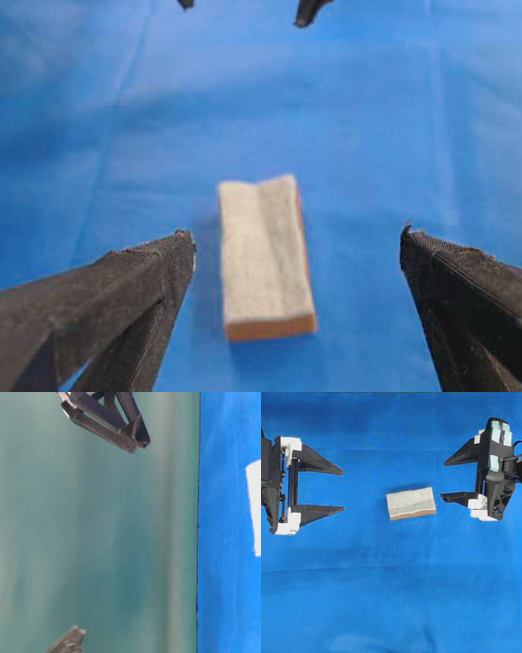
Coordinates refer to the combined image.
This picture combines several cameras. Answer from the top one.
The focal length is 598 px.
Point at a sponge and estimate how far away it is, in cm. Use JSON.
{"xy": [265, 257], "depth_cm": 36.5}
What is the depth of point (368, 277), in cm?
38.9
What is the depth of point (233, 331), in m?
0.35
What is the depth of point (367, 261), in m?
0.40
